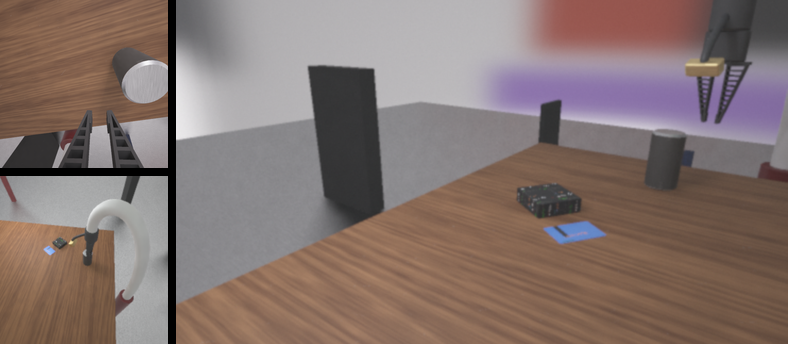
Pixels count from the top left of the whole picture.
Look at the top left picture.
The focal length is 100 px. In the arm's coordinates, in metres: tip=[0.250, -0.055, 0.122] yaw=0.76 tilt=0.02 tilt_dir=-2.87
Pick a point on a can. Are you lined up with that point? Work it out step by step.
Can: pixel (141, 76)
Going straight down, the gripper lands at: (99, 72)
Offset right in the image ≈ 0.054 m
Offset up in the image ≈ 0.042 m (measured in the arm's xy plane; from this camera angle, the point appears below the landing spot)
Image right, in the arm's axes = (cos(yaw), sin(yaw)) = (cos(0.76), sin(0.76)) = (0.725, 0.689)
Image up, in the arm's axes = (-sin(yaw), cos(yaw)) = (-0.689, 0.725)
Move = offset right · image right + offset up · image up = 0.054 · (0.725, 0.689) + 0.042 · (-0.689, 0.725) = (0.010, 0.068) m
New position = tip + move = (0.250, -0.055) + (0.010, 0.068) = (0.260, 0.013) m
Length of the move = √(0.010² + 0.068²) = 0.069 m
Lined up (within 0.02 m)? 0.069 ≥ 0.02, so no
